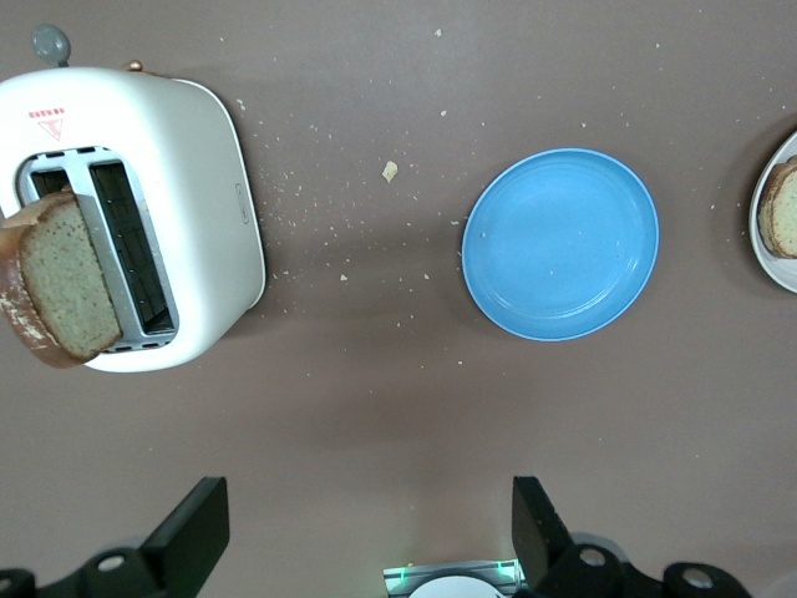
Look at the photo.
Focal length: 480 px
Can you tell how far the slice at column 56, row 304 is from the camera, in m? 0.304 m
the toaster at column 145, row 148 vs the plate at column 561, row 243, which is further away the plate
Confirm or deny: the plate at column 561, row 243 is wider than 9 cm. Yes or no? yes
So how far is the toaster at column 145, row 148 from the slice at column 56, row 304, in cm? 11.7 cm
